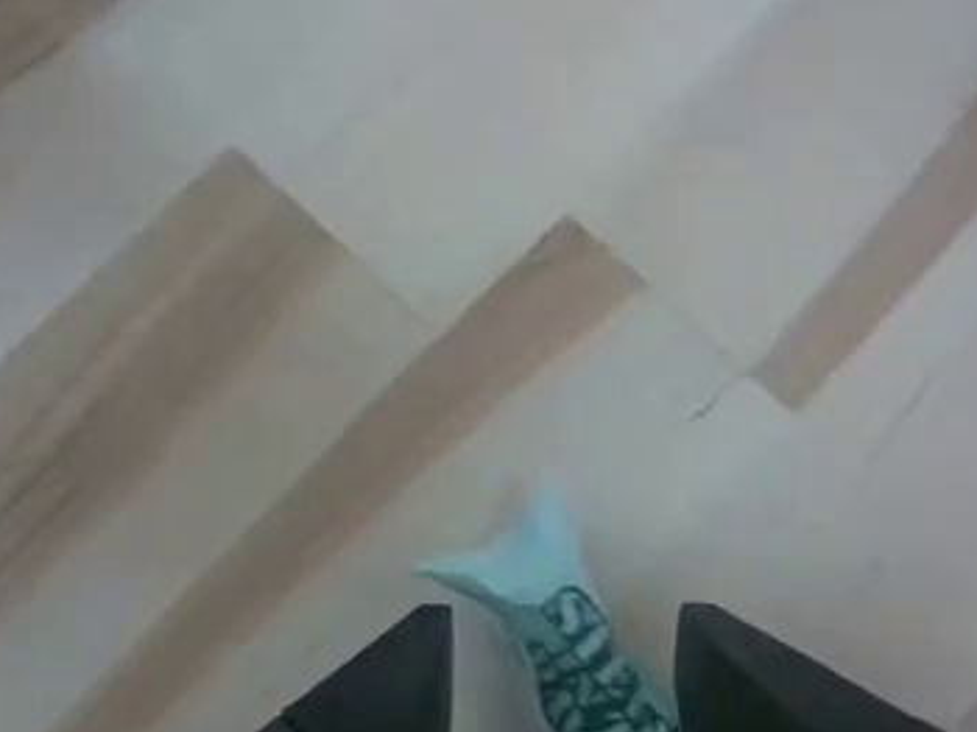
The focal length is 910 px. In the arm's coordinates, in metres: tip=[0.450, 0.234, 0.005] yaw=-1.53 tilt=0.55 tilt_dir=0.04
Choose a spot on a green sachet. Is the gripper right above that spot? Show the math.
Green sachet: at (595, 705)
Going straight down, the gripper lands at: (562, 638)
Offset right in the image: about 0.005 m
Offset up in the image: about -0.008 m
Image right, in the arm's axes = (cos(yaw), sin(yaw)) = (cos(-1.53), sin(-1.53)) = (0.041, -0.999)
Image up, in the arm's axes = (-sin(yaw), cos(yaw)) = (0.999, 0.041)
Move = offset right * image right + offset up * image up = 0.005 * (0.041, -0.999) + (-0.008) * (0.999, 0.041) = (-0.008, -0.005) m
Target = tip + move = (0.450, 0.234) + (-0.008, -0.005) = (0.442, 0.229) m
Distance to move = sqrt((-0.008)^2 + (-0.005)^2) = 0.009 m
Lined up (within 0.02 m)? 0.009 < 0.02, so yes
